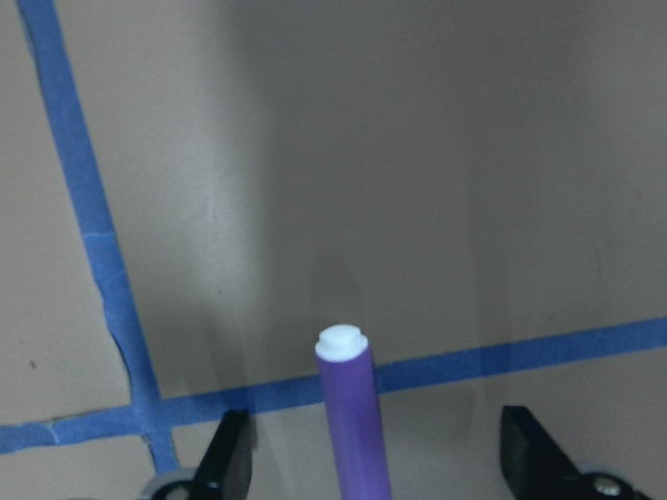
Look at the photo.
**Question:** What's the depth to point column 51, row 427? Give it in centimeters. A rough figure will do. Format: JSON
**Answer:** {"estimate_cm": 15}

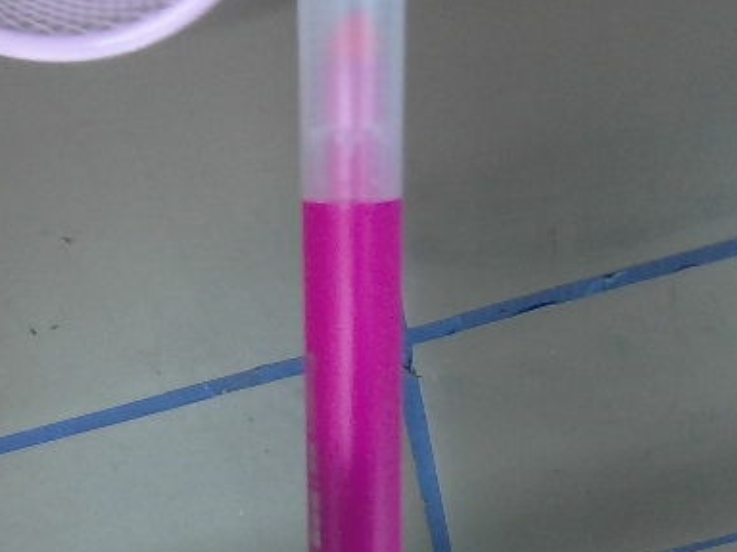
**Question:** What's the depth to point column 405, row 94? Give it in centimeters. A rough figure will do. Format: JSON
**Answer:** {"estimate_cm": 31}

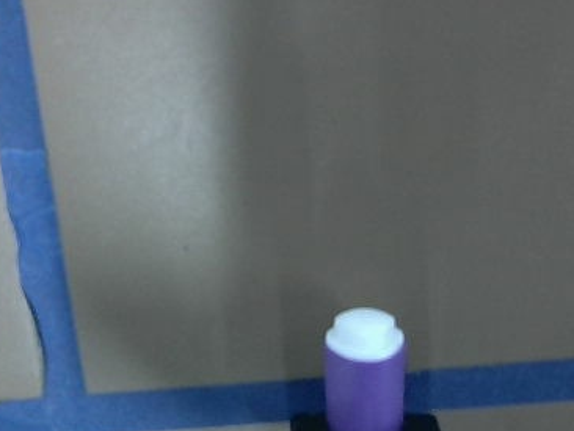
**Question:** What's the depth to point column 366, row 65? Give it in centimeters. A rough figure will do. Format: JSON
**Answer:** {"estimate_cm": 14}

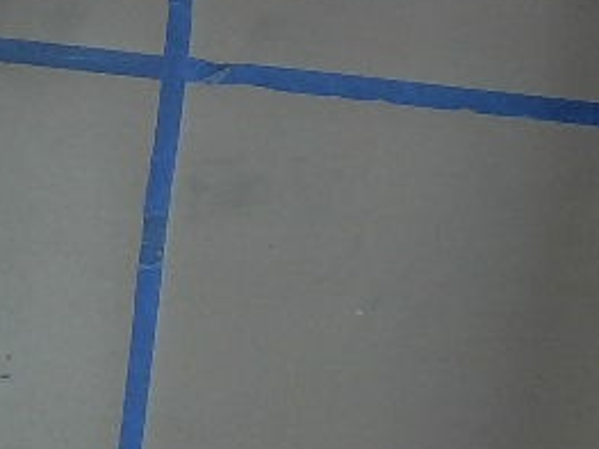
**Question:** What's the depth to point column 429, row 174? Give it in centimeters. A rough figure will do. Format: JSON
**Answer:** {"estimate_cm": 45}

